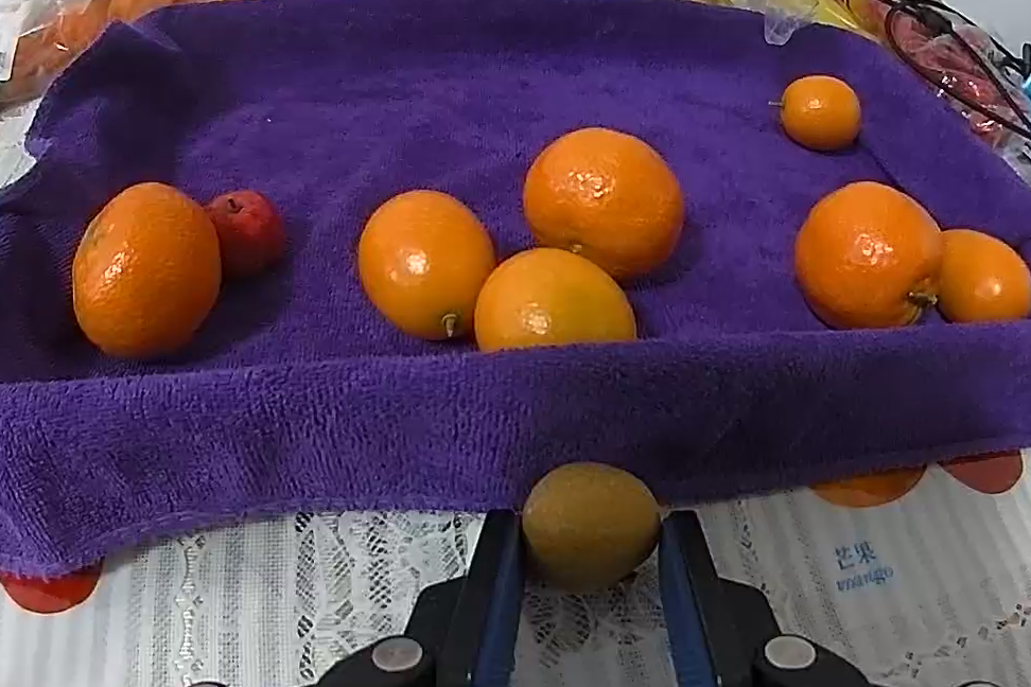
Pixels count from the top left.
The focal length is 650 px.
The brownish round fruit at (590, 517) has a width of 2.5 cm.
The large orange at (149, 264) and the purple towel at (48, 455) sit about 4.8 cm from each other.
From the viewpoint of this photo, the small red fruit at (248, 225) is 14.8 cm away.
